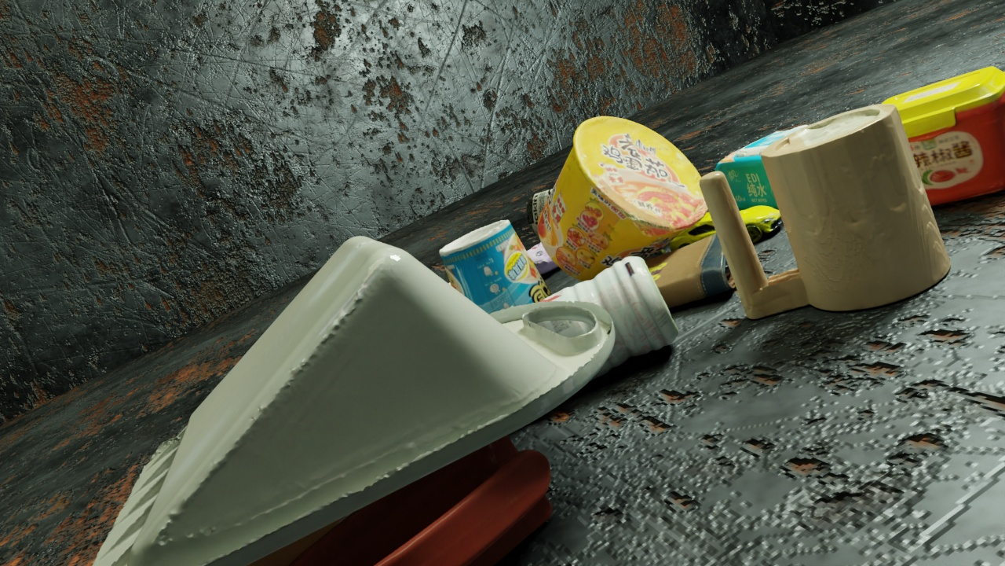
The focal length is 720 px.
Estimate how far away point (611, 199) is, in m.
0.622
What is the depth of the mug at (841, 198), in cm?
45.6
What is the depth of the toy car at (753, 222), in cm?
67.1
